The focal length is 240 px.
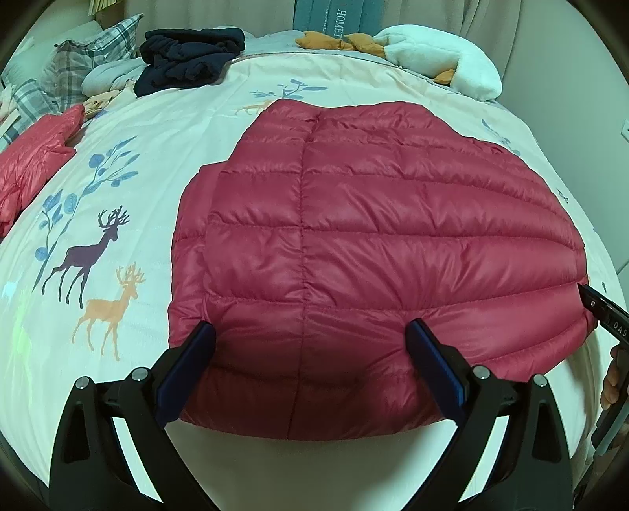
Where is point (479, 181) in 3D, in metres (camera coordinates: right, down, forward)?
(0.112, -0.050, 0.128)

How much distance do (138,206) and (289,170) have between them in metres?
0.177

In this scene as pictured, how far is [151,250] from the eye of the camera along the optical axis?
0.167 m

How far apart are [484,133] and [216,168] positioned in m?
0.656

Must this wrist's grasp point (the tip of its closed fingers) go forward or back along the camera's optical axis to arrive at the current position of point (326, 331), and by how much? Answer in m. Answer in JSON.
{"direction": "back", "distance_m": 0.034}

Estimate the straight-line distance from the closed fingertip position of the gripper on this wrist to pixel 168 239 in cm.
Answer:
13.5

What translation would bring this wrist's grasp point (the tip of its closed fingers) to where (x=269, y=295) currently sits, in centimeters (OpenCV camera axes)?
(-1.8, -1.8, -3.0)

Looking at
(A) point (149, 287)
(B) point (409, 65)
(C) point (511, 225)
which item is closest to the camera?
(C) point (511, 225)

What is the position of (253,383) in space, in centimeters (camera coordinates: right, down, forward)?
(-2.5, 5.6, 9.3)

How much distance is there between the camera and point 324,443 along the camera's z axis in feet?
0.333

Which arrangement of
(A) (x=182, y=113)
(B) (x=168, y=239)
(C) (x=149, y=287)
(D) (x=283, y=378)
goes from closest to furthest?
1. (D) (x=283, y=378)
2. (C) (x=149, y=287)
3. (B) (x=168, y=239)
4. (A) (x=182, y=113)

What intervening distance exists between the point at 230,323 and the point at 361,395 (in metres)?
0.065

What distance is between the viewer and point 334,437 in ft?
0.287

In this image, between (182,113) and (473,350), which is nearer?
(473,350)

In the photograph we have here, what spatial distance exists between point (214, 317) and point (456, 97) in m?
0.816

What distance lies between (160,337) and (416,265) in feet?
0.508

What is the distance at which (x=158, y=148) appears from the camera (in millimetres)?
265

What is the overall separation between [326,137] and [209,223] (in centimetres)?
10.0

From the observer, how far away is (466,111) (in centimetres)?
52.9

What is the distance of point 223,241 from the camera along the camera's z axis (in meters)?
0.106

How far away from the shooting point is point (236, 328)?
0.321ft

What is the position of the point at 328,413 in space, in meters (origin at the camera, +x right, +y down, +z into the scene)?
(0.007, 0.068, 0.089)

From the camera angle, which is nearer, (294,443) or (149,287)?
(294,443)

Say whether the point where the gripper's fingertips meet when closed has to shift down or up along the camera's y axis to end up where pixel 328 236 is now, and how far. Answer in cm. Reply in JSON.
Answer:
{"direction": "up", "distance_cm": 4.3}

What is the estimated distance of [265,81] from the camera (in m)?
0.474

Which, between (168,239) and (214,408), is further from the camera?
(168,239)

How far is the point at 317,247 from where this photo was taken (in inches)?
4.16
